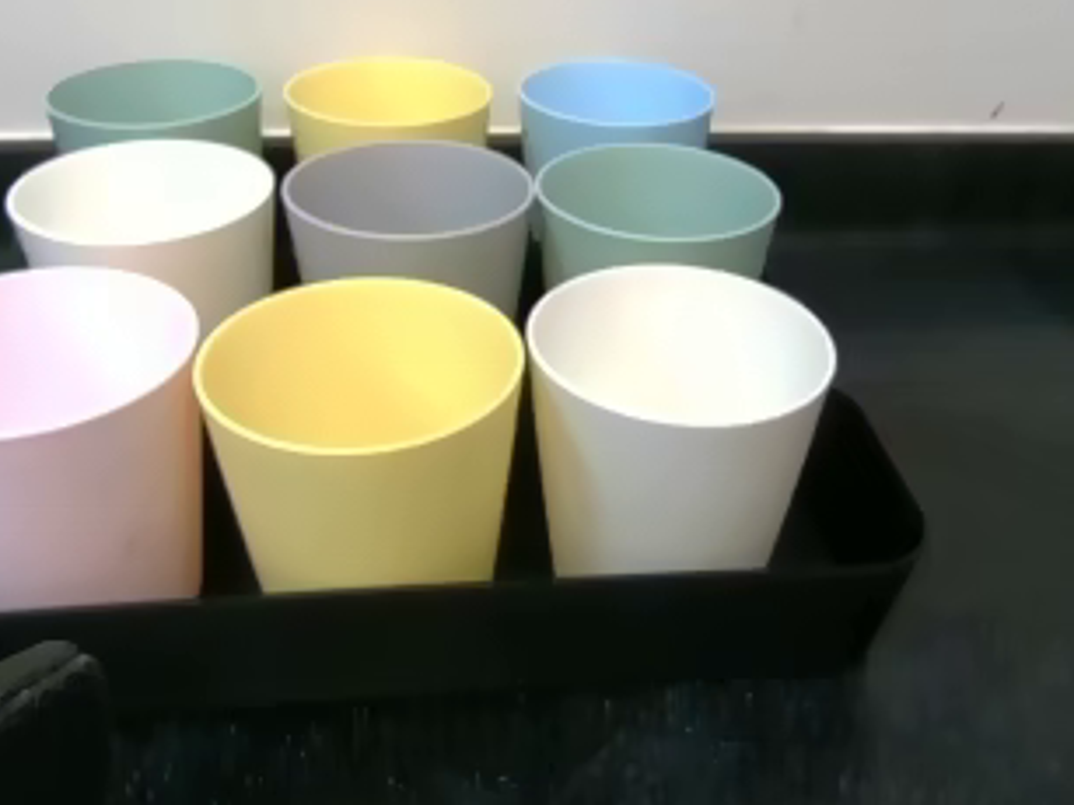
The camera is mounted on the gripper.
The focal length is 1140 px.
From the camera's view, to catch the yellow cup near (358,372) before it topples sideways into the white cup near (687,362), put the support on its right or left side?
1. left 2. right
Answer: 2.
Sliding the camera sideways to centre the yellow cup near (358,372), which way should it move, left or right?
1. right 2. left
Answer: 2.
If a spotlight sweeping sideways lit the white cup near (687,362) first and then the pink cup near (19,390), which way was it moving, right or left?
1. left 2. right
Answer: 1.
